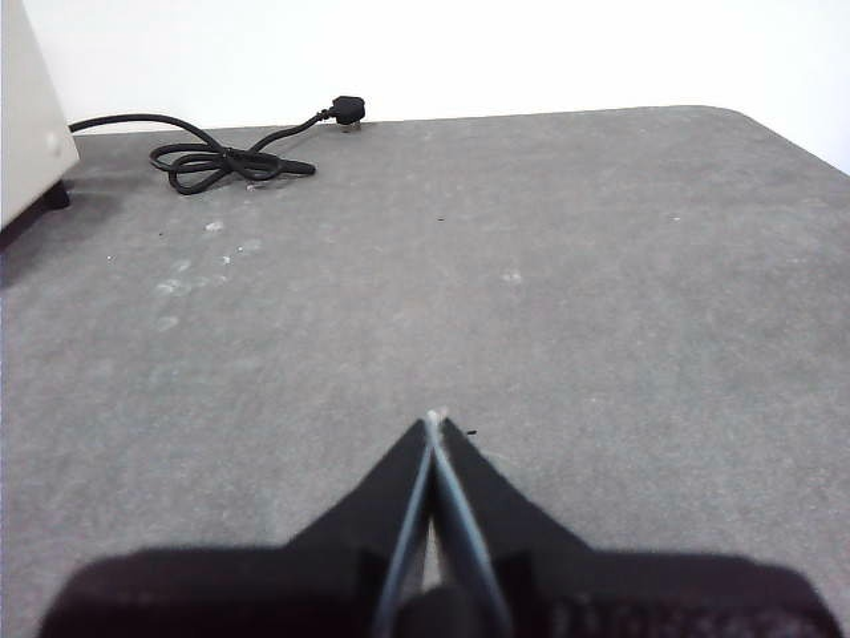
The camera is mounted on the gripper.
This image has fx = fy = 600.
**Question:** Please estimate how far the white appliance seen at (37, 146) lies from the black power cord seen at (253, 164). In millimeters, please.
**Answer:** 170

